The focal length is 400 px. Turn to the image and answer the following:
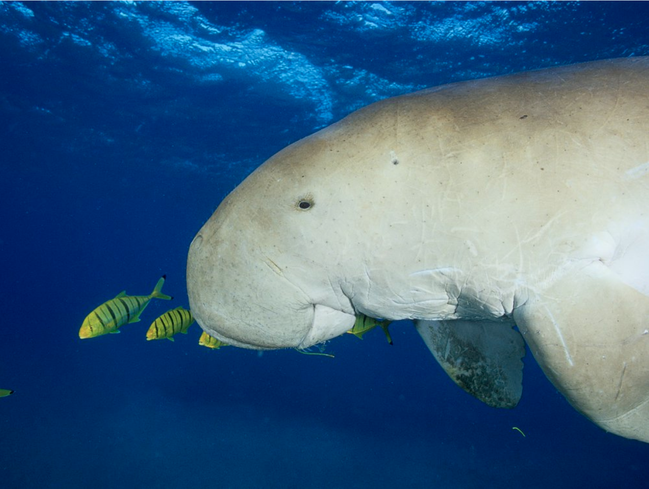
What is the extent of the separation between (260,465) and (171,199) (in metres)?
27.0

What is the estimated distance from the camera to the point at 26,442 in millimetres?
15344

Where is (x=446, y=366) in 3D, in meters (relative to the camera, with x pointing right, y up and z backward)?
(0.73, -0.73, -2.40)

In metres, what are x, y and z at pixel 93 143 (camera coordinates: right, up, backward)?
(-12.87, 5.60, -22.36)

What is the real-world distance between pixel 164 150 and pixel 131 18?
35.4 ft

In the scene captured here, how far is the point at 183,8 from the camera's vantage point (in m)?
11.8

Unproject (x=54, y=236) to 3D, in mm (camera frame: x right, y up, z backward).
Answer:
(-39939, 1218, -59312)

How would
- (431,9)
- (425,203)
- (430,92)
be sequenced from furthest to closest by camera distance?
(431,9), (430,92), (425,203)

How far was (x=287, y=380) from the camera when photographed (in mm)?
25141

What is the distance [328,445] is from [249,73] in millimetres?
14202

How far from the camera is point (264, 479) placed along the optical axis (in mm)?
12102

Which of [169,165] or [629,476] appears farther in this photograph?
[169,165]

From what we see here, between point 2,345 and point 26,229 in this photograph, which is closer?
point 2,345

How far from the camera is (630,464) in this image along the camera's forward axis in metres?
16.3

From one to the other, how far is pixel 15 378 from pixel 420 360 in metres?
50.3

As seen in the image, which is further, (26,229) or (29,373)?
(26,229)

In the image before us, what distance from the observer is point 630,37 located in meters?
12.6

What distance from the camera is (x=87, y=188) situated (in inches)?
1278

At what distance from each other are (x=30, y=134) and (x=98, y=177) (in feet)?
25.5

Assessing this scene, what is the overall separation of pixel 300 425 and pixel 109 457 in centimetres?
717

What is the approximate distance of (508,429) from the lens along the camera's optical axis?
21.2 m

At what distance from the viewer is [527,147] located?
1.35 meters

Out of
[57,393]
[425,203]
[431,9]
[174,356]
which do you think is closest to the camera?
[425,203]
